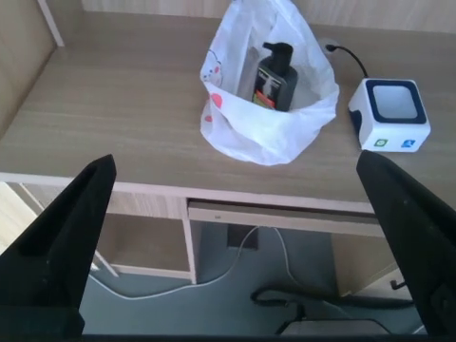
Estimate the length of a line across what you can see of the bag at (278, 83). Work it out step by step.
True size ≈ 21.1 cm
Edges: (202, 83), (335, 83)
Apparent size = 335 − 202 = 133 px
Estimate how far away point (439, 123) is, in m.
0.546
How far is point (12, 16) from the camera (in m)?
0.534
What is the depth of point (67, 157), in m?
0.497
